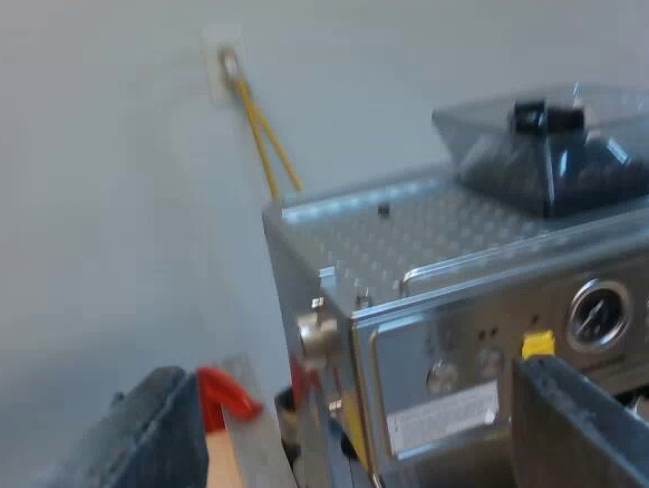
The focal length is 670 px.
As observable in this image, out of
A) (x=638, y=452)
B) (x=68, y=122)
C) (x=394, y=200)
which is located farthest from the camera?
(x=68, y=122)

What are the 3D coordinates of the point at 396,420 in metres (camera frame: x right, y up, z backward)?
(0.040, -0.098, -0.372)

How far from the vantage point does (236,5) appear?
1215 millimetres

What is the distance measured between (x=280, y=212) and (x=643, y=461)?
476 mm

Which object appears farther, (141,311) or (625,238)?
(141,311)

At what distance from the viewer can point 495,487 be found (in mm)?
550

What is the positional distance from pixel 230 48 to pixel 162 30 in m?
0.12

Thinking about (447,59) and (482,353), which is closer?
(482,353)

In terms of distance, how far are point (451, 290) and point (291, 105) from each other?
0.98m

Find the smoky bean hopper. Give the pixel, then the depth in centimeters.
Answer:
[567,142], 43.1 centimeters

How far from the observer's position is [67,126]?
118.9 centimetres

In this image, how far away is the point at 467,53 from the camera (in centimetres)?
135.7

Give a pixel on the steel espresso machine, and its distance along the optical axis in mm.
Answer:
(477, 321), 370 mm

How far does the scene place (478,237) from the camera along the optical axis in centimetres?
44.1

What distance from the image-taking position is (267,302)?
1.36 m

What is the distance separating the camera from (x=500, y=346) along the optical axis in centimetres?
37.8

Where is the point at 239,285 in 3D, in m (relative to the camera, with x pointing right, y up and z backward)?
(-0.168, -0.082, -1.337)

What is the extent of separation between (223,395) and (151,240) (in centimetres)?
54.4

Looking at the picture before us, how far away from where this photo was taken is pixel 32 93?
45.68 inches
